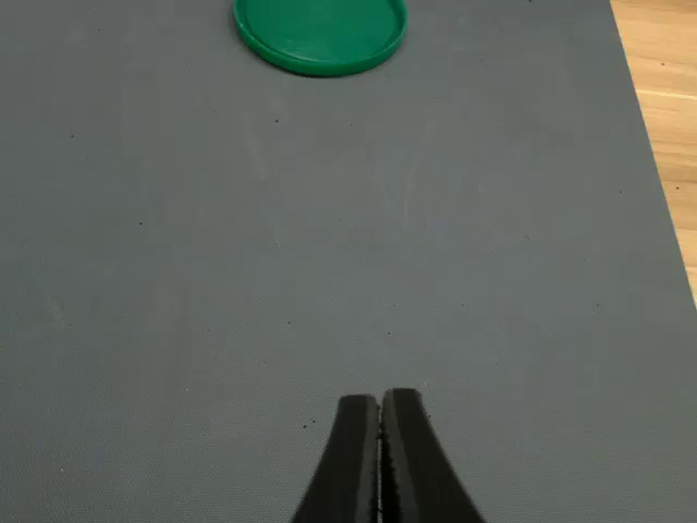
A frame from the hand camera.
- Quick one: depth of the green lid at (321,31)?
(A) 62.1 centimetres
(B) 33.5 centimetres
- B
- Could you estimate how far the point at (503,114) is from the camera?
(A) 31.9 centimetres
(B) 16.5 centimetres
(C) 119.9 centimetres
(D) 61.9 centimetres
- A
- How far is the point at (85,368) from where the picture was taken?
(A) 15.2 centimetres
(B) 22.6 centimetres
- B
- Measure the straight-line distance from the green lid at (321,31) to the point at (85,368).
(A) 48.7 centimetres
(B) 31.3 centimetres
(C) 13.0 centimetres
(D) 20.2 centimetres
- D
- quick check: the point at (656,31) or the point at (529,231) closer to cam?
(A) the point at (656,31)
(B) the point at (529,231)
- B
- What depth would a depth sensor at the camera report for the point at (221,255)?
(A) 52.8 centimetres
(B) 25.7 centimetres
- B
